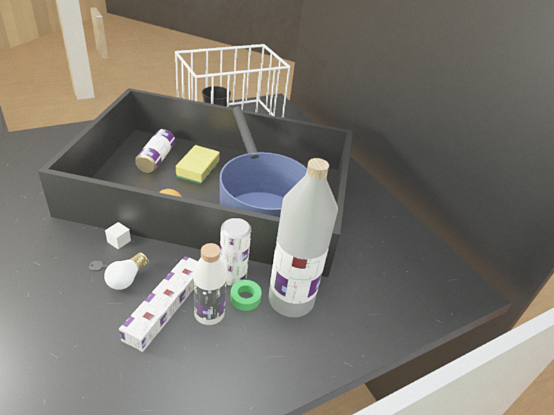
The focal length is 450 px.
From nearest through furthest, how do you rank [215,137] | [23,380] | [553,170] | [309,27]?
[23,380], [553,170], [215,137], [309,27]

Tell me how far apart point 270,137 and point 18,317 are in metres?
0.70

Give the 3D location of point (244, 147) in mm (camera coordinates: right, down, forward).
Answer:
(-87, -163, 1214)

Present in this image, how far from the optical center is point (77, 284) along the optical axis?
0.83m

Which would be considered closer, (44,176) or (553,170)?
(553,170)

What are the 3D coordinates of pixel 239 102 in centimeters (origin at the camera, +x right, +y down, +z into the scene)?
(-12.2, -34.2, 144.7)

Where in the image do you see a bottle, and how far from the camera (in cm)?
(302, 242), 69.9 cm

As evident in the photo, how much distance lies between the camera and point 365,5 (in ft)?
3.73

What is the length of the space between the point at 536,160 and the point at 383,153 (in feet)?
1.39

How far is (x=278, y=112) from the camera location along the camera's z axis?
1421mm

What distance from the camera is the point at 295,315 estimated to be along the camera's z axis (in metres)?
0.82

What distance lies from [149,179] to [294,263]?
513 millimetres

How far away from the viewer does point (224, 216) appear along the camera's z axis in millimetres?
856

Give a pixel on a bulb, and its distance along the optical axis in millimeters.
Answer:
[124, 272], 801 millimeters

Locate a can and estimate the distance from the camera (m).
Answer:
(235, 249), 0.794 m

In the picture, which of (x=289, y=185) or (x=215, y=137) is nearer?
(x=289, y=185)

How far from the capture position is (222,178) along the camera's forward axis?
37.69 inches

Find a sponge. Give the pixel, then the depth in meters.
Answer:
(197, 164), 1.092 meters

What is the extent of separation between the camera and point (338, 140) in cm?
114.5

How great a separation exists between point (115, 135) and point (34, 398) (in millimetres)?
668

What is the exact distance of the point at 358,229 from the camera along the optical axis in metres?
1.03
